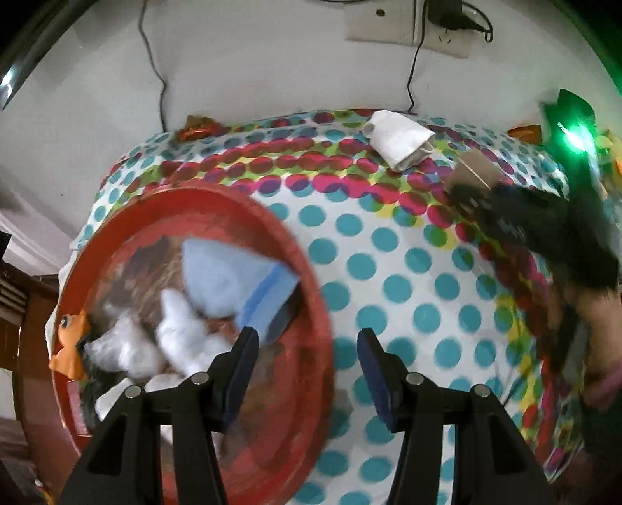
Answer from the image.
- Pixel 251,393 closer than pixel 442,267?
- yep
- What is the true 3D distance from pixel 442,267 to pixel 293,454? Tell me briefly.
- ~18.7 centimetres
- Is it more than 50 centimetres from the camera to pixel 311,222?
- nope
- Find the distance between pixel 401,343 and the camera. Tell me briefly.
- Close to 16.0 centimetres.
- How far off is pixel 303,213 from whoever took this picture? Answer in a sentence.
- Pixel 303,213 sits about 21.5 centimetres away.
